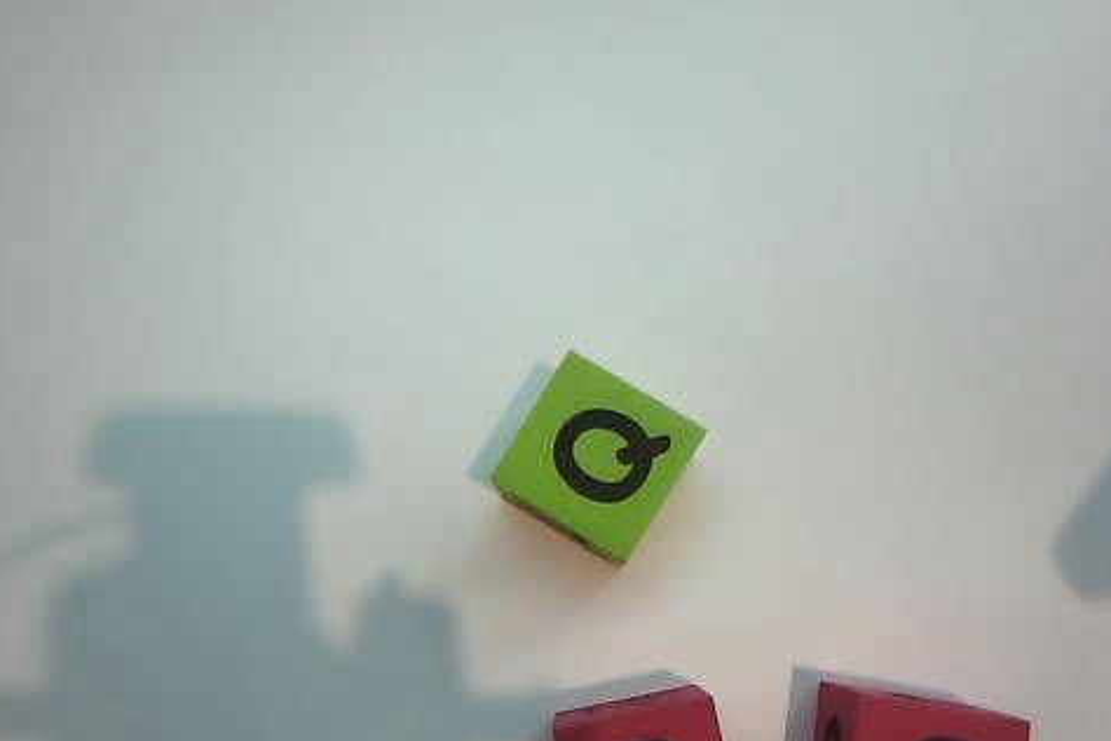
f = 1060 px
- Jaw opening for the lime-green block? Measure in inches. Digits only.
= 2.0
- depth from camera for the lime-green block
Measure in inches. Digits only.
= 13.3
